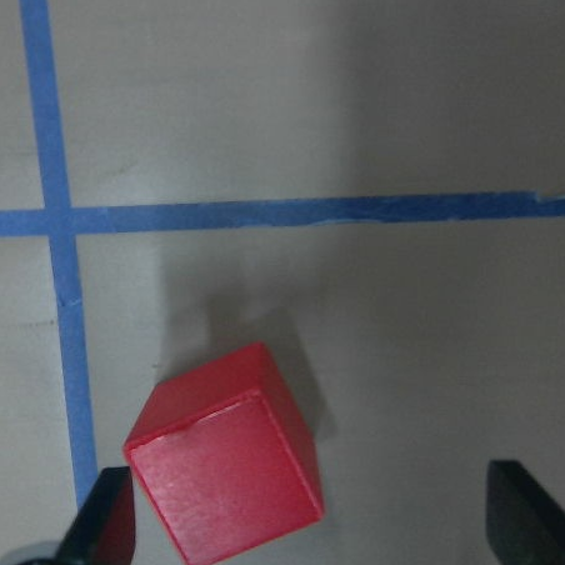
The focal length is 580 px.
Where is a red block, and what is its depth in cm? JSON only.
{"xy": [220, 450], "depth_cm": 17.8}
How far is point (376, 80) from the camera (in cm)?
20.4
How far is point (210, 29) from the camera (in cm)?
20.2
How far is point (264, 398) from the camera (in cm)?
17.7
